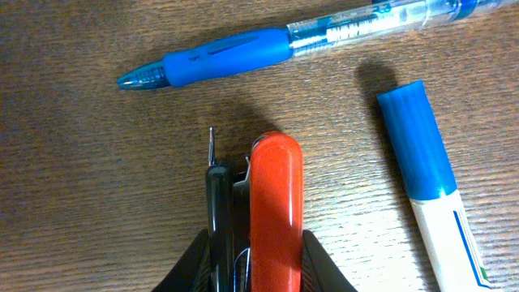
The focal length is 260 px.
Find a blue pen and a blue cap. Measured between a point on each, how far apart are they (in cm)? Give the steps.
Blue pen: at (249, 51), depth ≈ 8.3 cm
Blue cap: at (430, 181), depth ≈ 8.6 cm
Offset across the image ≈ 7.2 cm
Depth offset = 8.6 − 8.3 = 0.3 cm
Distance = √(offset across the image² + depth offset²) = √(7.2² + 0.3²) = 7.2 cm
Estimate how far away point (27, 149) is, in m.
0.095
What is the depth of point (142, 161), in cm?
9.6
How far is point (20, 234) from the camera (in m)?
0.097
